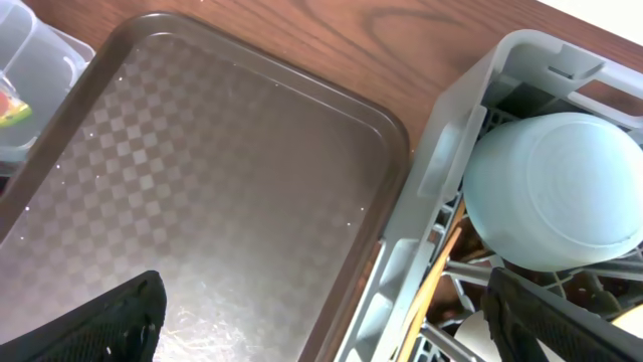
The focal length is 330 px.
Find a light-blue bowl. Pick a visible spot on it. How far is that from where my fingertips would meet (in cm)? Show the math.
Where the fingertips would meet: pixel (317, 299), depth ≈ 9.5 cm
Light-blue bowl: pixel (558, 191), depth ≈ 20.6 cm
Ahead = object depth - fingertip depth = 20.6 - 9.5 = 11.1 cm
Right of the fingertips ≈ 15.3 cm
Down from the fingertips ≈ -2.7 cm
Distance = sqrt(ahead^2 + right^2 + down^2) = sqrt(11.1^2 + 15.3^2 + (-2.7)^2) = 19.1 cm
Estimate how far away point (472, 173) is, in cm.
24.0
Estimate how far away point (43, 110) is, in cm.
28.8
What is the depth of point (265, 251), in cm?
28.6
